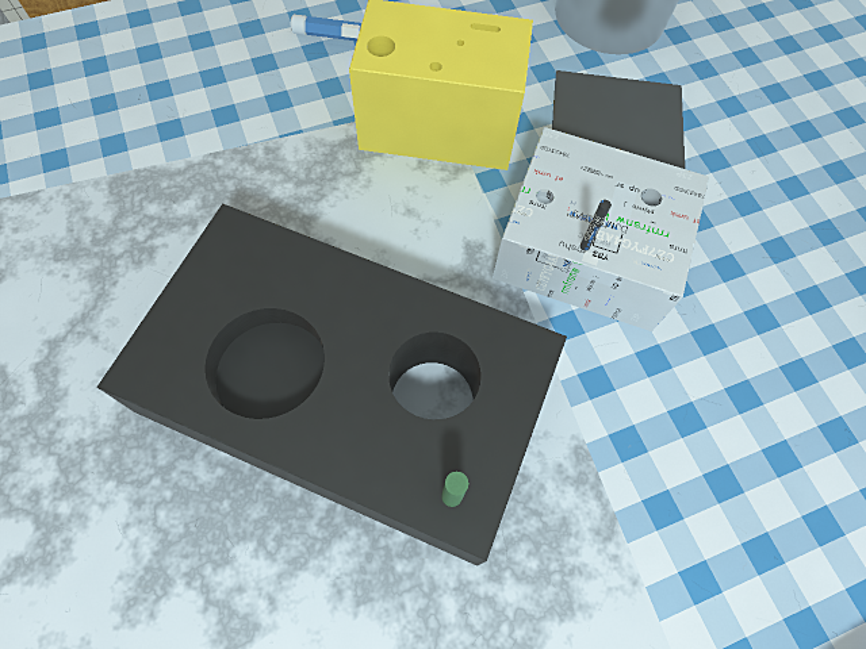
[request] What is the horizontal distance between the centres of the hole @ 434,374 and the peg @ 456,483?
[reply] 1.9 inches
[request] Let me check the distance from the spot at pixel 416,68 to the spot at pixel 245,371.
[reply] 6.3 inches
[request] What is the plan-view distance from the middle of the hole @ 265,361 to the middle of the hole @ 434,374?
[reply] 2.7 inches
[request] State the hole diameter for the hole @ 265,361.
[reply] 1.9 inches
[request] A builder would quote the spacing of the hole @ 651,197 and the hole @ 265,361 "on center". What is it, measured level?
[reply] 7.4 inches
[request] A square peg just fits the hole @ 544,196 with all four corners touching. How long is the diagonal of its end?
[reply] 0.3 inches
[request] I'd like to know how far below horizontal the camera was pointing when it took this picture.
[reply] 66°
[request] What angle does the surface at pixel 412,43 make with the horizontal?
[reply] 0°
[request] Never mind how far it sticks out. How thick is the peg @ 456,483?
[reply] 0.3 inches
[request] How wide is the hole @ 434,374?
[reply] 1.5 inches
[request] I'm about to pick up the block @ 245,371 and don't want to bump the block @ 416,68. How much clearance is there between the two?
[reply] 3.1 inches
